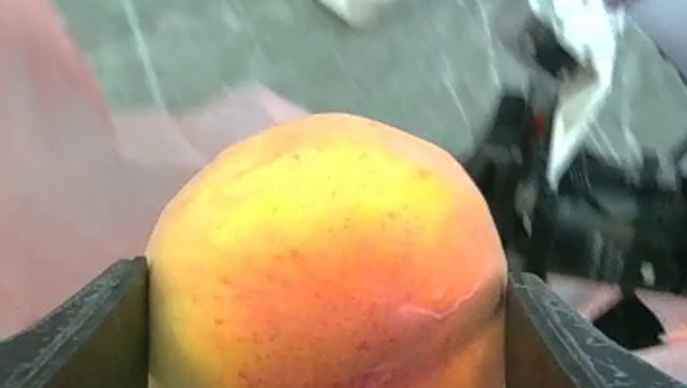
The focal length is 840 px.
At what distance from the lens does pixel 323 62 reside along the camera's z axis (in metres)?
0.610

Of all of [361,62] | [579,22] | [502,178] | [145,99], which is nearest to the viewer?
[579,22]

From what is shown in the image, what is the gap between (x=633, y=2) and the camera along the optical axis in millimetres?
804

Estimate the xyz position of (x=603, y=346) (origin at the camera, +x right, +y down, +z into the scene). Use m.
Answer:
(0.034, 0.020, 0.106)

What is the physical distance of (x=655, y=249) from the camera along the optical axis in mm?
335

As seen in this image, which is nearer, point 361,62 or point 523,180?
point 523,180

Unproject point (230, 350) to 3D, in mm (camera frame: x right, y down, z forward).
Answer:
(-17, 24, 129)

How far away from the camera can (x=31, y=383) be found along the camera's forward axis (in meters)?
0.093

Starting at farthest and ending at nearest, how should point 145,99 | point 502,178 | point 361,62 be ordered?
1. point 361,62
2. point 145,99
3. point 502,178

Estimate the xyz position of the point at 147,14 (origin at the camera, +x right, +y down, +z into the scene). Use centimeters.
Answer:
(-13.2, -12.2, 56.9)

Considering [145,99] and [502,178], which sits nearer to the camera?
[502,178]

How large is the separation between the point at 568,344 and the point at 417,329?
28 millimetres

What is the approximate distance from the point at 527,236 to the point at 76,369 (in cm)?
26.8

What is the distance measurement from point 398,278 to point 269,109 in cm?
45.0

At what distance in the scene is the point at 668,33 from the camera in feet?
2.635

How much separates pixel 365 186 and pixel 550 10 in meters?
0.193

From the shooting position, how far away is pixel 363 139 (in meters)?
0.141

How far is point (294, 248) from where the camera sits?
129 mm

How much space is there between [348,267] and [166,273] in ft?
0.099

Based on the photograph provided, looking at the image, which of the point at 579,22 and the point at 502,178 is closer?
the point at 579,22

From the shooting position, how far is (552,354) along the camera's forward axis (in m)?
0.110

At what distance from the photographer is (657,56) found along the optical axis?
0.764 meters

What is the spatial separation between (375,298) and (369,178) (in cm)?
2.0
